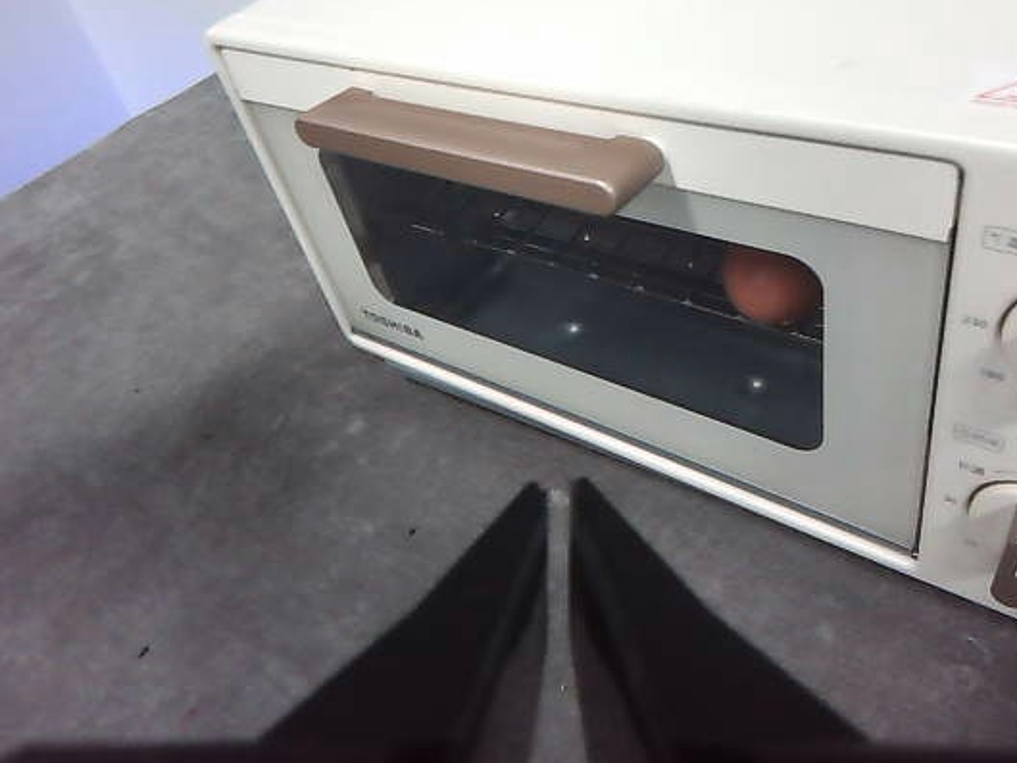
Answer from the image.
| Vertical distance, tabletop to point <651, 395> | 65 mm |
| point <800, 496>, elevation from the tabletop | 43 mm |
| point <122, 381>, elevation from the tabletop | 0 mm |
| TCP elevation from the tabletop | 219 mm |
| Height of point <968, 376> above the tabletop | 134 mm |
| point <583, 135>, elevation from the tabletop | 192 mm |
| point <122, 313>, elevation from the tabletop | 0 mm |
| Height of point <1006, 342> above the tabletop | 151 mm |
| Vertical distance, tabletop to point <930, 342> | 140 mm |
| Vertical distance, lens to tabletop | 319 mm |
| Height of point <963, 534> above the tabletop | 64 mm |
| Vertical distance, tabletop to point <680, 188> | 176 mm |
